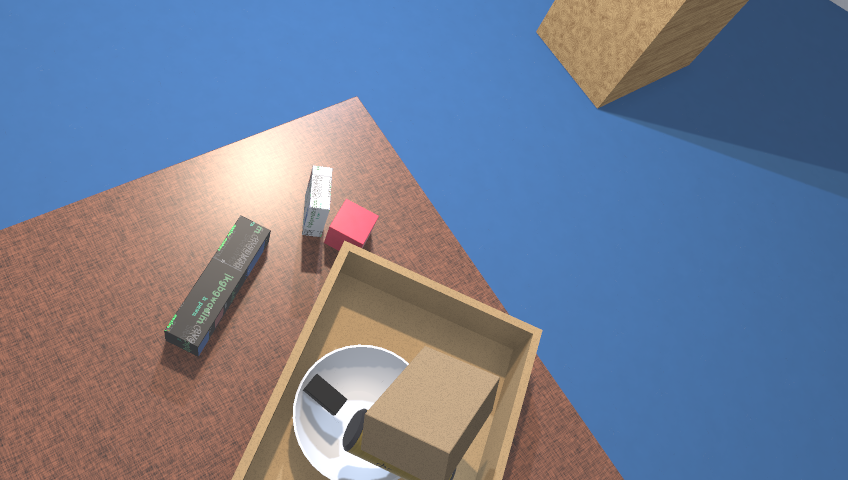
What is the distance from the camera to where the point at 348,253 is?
941mm

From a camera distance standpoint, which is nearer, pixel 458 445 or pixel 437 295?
pixel 458 445

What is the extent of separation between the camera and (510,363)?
3.282 ft

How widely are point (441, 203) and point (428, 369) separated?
4.602 ft

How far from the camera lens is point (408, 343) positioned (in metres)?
0.978

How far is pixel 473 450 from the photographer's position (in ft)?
3.072

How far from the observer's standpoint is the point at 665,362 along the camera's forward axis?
86.37 inches

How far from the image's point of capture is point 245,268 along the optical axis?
3.019ft

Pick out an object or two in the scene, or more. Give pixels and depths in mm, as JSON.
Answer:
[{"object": "block", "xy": [325, 394], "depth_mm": 866}, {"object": "cube", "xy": [350, 226], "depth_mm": 976}]

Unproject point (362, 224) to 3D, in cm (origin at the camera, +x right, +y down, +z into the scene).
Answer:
(-8.7, -2.2, 98.3)

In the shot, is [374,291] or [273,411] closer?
[273,411]

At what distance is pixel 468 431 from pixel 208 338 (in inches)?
14.13

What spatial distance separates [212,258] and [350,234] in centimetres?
18.7

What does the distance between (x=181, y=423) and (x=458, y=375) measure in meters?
0.345

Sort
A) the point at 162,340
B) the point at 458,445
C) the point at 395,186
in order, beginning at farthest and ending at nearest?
the point at 395,186 > the point at 162,340 > the point at 458,445

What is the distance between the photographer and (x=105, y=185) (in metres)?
1.940

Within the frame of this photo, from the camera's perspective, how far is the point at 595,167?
8.104ft

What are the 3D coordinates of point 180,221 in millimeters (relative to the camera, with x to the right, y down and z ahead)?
(-339, -26, 967)
